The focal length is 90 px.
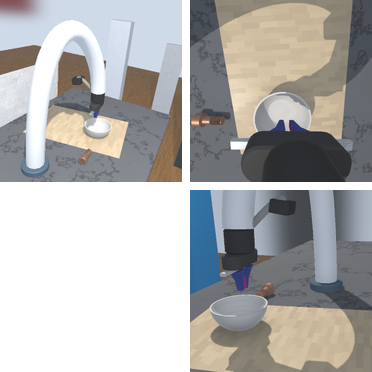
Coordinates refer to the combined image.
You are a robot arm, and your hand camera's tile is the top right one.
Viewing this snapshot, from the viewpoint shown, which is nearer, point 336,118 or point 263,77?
point 263,77

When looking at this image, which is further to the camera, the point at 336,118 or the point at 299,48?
the point at 336,118

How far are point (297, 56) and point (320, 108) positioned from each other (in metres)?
0.139

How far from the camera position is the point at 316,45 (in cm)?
21.0

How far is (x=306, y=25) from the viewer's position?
7.88 inches

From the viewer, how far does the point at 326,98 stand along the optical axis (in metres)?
0.237

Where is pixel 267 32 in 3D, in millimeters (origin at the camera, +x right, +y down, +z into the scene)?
(-28, -122, 196)

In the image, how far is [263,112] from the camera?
8.52 inches

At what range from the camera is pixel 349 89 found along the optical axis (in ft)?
0.779

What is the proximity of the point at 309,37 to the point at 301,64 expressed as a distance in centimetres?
5.6

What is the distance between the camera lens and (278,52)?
206 millimetres

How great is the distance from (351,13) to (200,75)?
13.76 inches

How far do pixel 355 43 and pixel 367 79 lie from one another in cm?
8.8

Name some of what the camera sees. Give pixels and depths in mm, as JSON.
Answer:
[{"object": "bowl", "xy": [281, 111], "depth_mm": 230}, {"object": "bolt", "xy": [205, 120], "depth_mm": 199}]

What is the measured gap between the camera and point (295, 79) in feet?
0.726

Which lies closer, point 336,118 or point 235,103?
point 235,103

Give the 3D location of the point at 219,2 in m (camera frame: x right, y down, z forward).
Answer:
(-0.121, -0.175, 0.178)

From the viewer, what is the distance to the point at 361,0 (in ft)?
0.658
